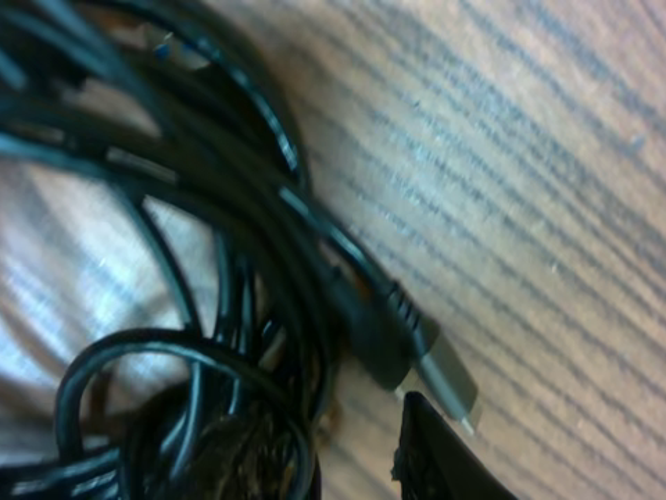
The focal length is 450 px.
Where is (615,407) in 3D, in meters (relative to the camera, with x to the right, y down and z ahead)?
(0.080, 0.044, 0.123)

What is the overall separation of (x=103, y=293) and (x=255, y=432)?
0.192 feet

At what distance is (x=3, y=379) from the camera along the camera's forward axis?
0.364 feet

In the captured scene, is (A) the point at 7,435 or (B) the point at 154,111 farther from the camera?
(A) the point at 7,435

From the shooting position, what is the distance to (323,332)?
0.357ft

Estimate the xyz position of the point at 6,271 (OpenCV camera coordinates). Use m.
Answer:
(-0.076, 0.005, 0.106)

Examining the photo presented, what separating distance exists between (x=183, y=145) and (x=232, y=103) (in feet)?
0.046

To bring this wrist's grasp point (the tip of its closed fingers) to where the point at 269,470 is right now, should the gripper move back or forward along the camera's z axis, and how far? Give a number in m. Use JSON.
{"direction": "back", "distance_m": 0.019}

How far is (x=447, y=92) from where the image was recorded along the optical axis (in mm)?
104

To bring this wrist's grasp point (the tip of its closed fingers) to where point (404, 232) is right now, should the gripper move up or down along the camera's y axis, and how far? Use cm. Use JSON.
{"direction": "up", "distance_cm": 3.9}

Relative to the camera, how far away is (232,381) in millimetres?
108

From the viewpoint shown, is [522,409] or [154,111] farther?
[522,409]

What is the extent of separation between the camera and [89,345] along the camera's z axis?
0.109m

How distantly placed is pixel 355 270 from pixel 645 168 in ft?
0.256

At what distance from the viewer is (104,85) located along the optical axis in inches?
3.88

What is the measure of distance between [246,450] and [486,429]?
0.081 metres

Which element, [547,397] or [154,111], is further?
[547,397]

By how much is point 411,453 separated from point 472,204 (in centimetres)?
5.9

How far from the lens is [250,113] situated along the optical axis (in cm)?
9.9

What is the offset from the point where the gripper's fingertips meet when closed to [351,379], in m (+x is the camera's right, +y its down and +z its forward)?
(0.002, -0.001, 0.022)

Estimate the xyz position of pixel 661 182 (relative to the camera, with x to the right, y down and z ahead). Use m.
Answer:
(0.084, -0.017, 0.111)

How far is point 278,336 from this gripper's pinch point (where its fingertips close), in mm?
26

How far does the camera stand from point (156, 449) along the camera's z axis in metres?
0.111

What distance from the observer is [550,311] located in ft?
0.381

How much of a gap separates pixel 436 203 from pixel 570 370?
0.198ft
